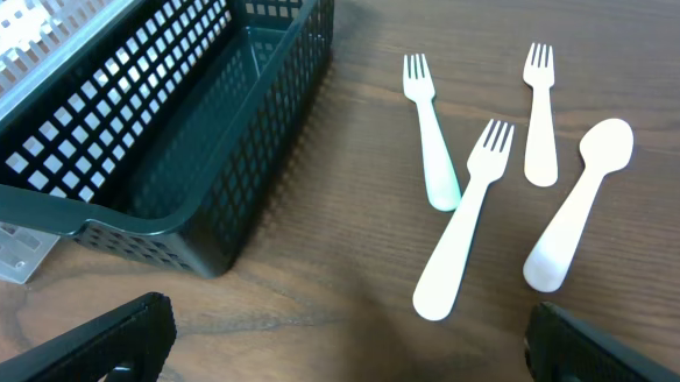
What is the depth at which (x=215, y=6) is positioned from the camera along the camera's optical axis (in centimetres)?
35.0

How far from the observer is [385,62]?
35.5 cm

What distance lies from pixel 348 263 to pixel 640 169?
0.735 ft

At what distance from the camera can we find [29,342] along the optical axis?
217 mm

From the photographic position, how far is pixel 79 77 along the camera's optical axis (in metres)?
0.234

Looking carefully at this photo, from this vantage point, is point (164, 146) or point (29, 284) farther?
point (164, 146)

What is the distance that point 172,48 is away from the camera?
0.306 meters

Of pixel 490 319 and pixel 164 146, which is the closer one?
pixel 490 319

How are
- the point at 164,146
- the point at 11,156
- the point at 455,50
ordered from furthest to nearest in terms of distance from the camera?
the point at 455,50, the point at 164,146, the point at 11,156

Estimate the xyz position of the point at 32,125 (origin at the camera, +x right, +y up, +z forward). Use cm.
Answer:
(-17.0, 3.6, 20.9)

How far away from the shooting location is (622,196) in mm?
255

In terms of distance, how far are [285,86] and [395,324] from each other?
16.2 cm

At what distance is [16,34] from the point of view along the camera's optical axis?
30.6 cm

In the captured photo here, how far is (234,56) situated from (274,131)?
155 millimetres

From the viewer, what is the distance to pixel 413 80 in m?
0.331

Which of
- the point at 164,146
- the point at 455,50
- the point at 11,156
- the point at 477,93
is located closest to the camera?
the point at 11,156

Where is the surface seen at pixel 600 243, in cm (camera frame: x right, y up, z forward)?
(16.5, -3.4, 23.5)

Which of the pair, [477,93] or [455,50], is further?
[455,50]

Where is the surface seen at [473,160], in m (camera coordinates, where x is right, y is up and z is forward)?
(0.099, 0.023, 0.277)

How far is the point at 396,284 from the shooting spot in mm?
226

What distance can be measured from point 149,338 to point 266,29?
0.359 meters

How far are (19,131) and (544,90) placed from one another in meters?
0.368

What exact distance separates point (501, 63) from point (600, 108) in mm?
92
